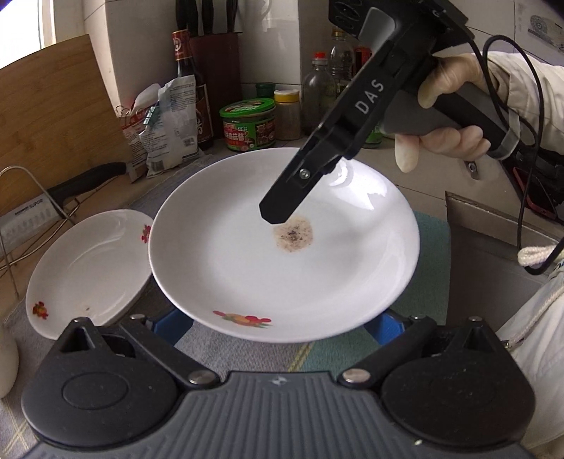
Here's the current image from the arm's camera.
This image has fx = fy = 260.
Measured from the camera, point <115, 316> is 184 mm away.
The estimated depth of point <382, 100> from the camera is 98 mm.
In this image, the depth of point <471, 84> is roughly 127 mm.
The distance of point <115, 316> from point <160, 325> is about 128 mm.
